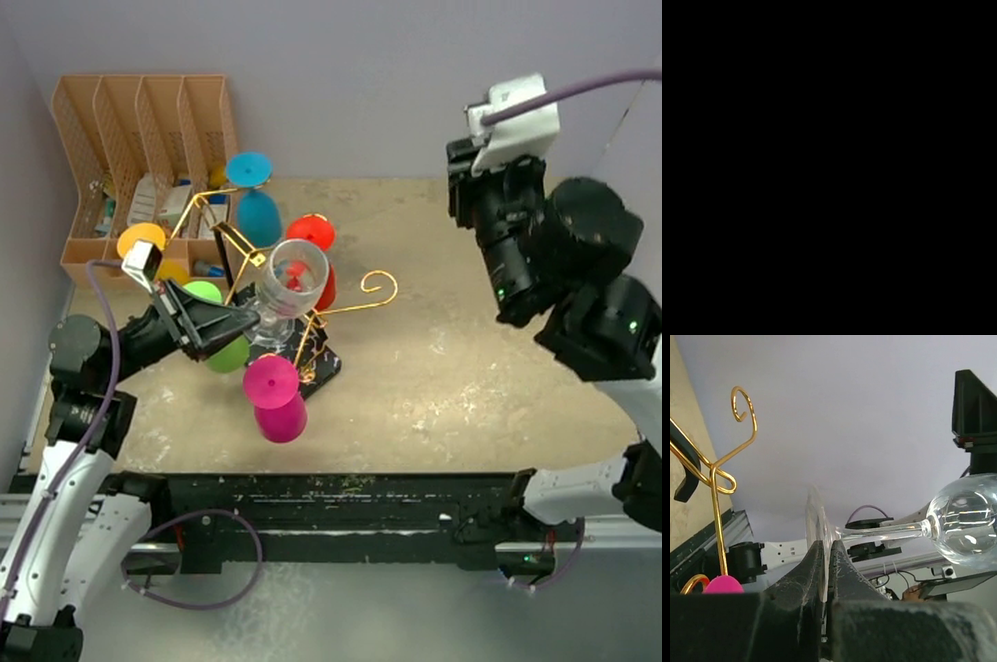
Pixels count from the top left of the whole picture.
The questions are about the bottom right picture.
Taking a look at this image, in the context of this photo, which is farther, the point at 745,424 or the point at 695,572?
the point at 745,424

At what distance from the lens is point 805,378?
2.510 feet

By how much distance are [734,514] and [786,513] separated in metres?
0.163

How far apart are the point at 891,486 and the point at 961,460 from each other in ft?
0.737

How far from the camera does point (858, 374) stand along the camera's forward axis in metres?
0.751

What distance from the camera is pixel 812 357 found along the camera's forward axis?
0.750 metres

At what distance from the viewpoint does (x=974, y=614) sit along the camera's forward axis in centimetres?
3.1

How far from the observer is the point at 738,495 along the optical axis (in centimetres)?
87.0

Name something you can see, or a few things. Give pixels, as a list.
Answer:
- clear stemmed wine glass [983,526]

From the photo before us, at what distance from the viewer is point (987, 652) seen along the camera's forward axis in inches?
1.10

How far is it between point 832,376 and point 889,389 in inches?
6.49

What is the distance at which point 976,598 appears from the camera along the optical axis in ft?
6.114

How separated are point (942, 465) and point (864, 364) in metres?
0.374

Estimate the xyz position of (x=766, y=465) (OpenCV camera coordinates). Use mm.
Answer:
(-209, -101, 838)

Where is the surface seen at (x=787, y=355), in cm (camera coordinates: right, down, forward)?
(-13.0, -40.5, 75.2)

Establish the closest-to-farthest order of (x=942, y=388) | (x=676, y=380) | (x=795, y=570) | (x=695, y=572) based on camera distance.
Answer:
(x=795, y=570)
(x=695, y=572)
(x=676, y=380)
(x=942, y=388)

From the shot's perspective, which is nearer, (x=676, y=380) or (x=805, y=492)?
(x=676, y=380)

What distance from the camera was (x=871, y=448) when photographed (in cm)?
80.3
